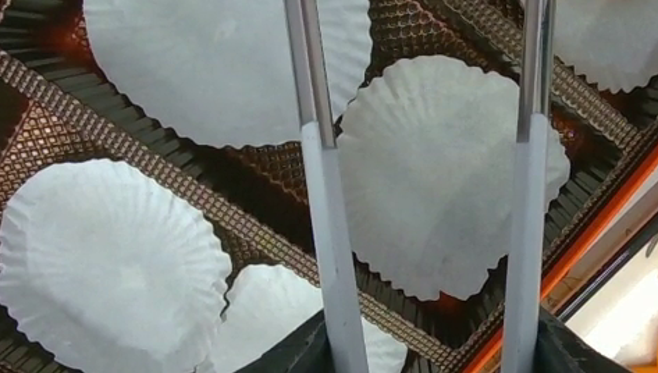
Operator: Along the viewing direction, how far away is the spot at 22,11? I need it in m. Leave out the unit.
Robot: 0.217
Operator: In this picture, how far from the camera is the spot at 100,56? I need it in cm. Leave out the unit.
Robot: 23.9
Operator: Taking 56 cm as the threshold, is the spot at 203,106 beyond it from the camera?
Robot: No.
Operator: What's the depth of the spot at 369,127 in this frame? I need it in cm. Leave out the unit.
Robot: 23.6
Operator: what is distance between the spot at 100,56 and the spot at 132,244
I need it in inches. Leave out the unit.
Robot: 3.0
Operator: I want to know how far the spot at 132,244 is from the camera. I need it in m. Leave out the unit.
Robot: 0.267
